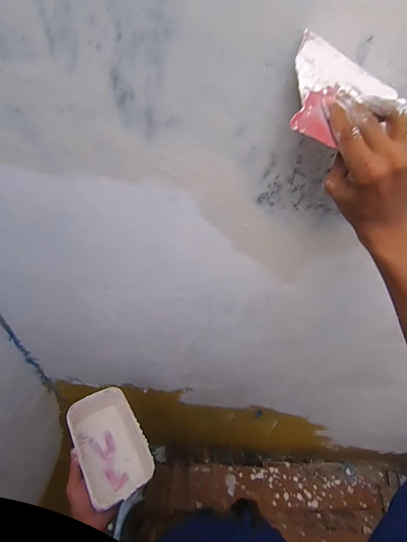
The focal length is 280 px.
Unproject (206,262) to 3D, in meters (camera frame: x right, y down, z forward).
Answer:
(0.005, -0.016, 0.482)

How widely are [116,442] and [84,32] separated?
0.65 meters

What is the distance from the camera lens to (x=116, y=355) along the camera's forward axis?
0.78m

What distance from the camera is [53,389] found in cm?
92.4

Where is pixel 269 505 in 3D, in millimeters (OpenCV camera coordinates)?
(315, 1112, 1313)

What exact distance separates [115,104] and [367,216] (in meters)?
0.31

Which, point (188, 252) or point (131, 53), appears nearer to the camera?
point (131, 53)

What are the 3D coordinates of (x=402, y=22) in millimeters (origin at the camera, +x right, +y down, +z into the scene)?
(190, -237, 263)

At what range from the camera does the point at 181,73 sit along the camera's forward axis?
29.7 cm

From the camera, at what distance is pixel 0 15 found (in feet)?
0.89

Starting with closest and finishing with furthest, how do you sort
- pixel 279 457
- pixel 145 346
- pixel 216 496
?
1. pixel 145 346
2. pixel 216 496
3. pixel 279 457

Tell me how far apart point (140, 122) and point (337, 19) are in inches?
8.82

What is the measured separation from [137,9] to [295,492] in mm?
1821

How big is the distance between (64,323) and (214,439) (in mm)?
874

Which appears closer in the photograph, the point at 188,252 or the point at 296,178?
the point at 296,178

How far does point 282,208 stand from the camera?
1.356 ft

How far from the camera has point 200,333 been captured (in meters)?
0.66

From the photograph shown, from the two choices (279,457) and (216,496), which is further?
(279,457)

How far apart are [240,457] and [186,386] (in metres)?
0.81

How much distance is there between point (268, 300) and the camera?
22.46 inches

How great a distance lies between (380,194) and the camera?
25.8 cm

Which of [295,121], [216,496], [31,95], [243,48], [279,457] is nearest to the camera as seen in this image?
[295,121]

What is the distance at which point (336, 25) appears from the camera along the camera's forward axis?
267 mm
